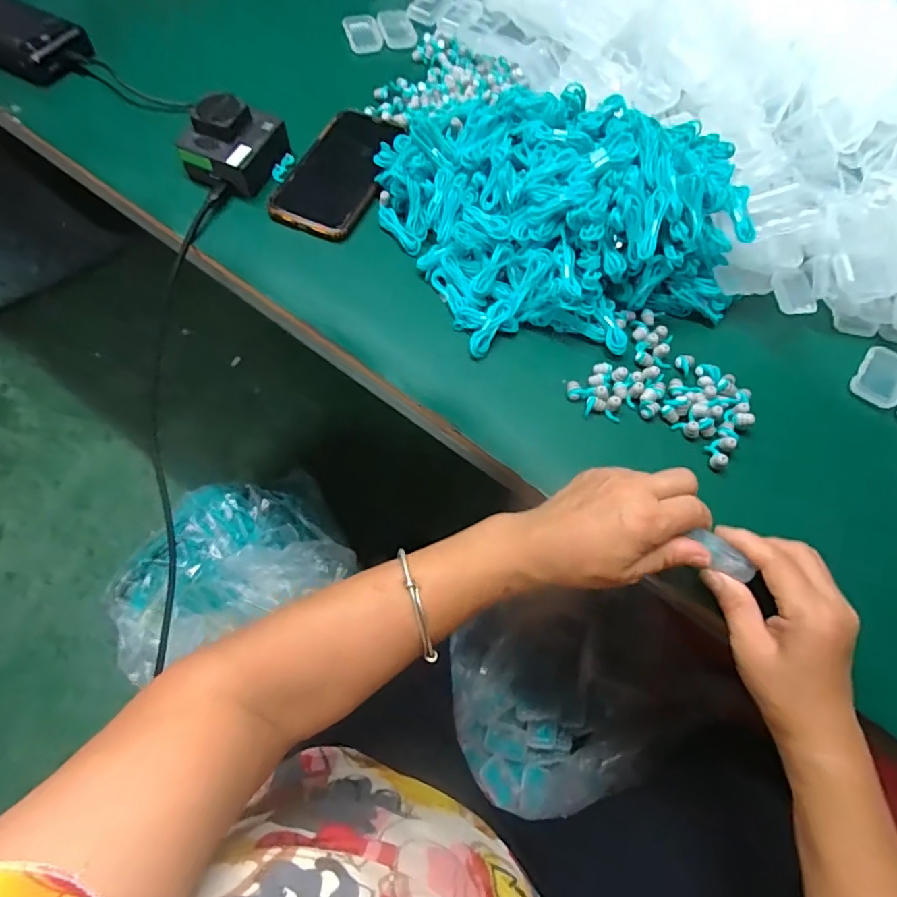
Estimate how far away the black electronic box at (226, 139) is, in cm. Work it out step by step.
Opposite edges: (191, 109), (283, 158)
Actual size parallel to the image plane ≈ 9.5 cm
Size in pixels = √((283 - 191)² + (158 - 109)²) = 104 px
Focal length ≈ 530 px
Distance from the camera = focal length · actual size / size in pixels = 530 · 9.5 / 104 = 48.4 cm
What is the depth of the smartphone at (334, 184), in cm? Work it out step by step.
Opposite edges: (378, 120), (299, 229)
Actual size parallel to the image plane ≈ 12.7 cm
Size in pixels = √((378 - 299)² + (229 - 120)²) = 135 px
Distance from the camera = focal length · actual size / size in pixels = 530 · 12.7 / 135 = 49.9 cm
